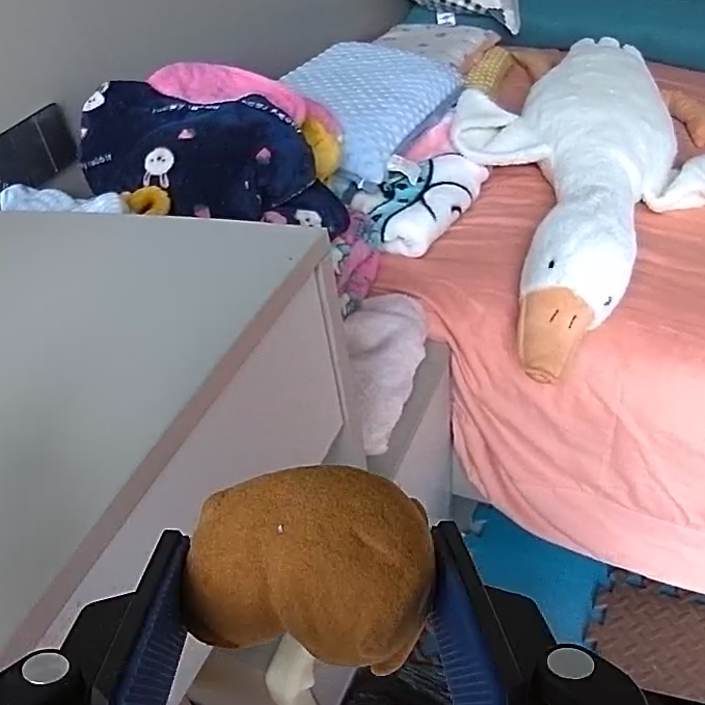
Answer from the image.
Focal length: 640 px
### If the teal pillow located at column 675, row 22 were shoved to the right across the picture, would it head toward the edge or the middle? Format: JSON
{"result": "the edge"}

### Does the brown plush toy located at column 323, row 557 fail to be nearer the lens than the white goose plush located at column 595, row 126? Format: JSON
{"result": "no"}

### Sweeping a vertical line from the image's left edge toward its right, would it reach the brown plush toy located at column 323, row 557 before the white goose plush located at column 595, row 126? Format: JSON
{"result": "yes"}

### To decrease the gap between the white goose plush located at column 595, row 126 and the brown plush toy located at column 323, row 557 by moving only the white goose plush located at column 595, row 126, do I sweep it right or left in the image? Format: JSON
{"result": "left"}

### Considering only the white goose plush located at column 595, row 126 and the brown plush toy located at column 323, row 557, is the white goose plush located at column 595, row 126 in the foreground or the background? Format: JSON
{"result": "the background"}

